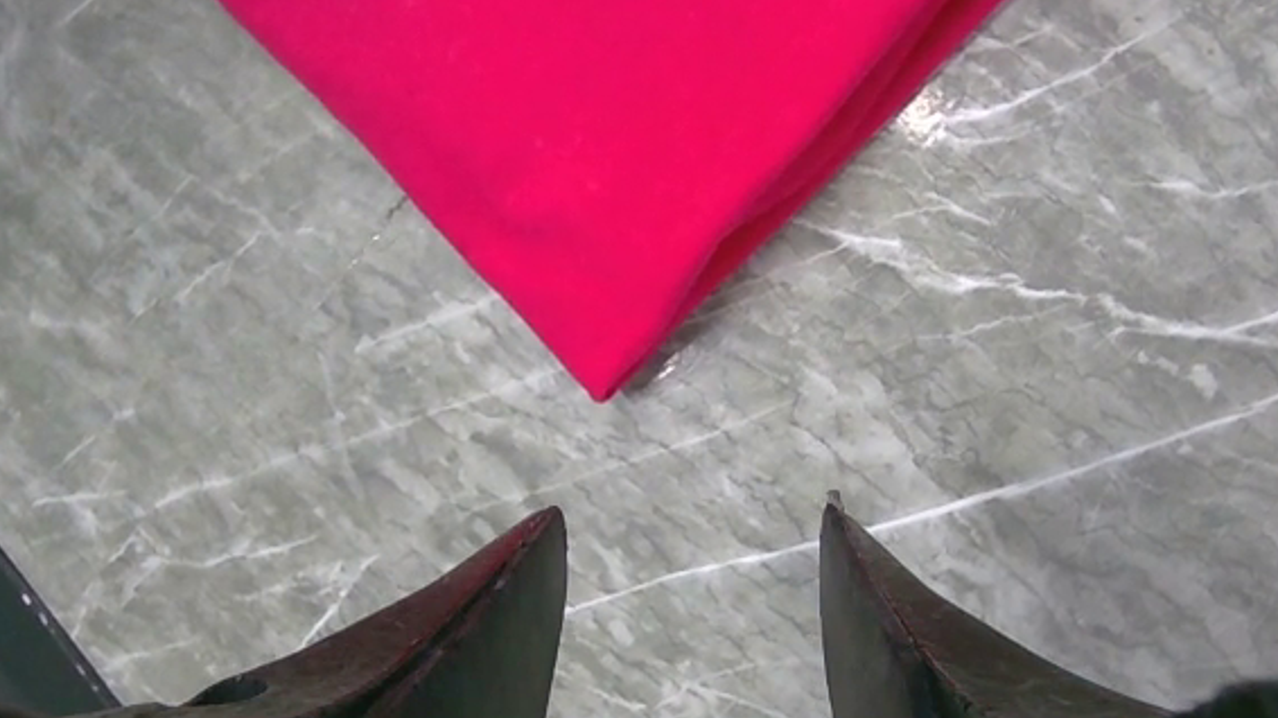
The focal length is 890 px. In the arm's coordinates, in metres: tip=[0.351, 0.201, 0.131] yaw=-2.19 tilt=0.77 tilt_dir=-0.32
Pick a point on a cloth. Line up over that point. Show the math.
Cloth: at (608, 77)
Where the gripper would land: (817, 428)
Offset right in the image ≈ -0.052 m
Offset up in the image ≈ 0.095 m
Image right, in the arm's axes = (cos(yaw), sin(yaw)) = (cos(-2.19), sin(-2.19)) = (-0.580, -0.814)
Image up, in the arm's axes = (-sin(yaw), cos(yaw)) = (0.814, -0.580)
Move = offset right × image right + offset up × image up = -0.052 × (-0.580, -0.814) + 0.095 × (0.814, -0.580) = (0.107, -0.013) m
New position = tip + move = (0.351, 0.201) + (0.107, -0.013) = (0.458, 0.188) m
Length of the move = √(0.107² + (-0.013)²) = 0.108 m
Lined up to begin with (within 0.02 m)? 0.108 ≥ 0.02, so no
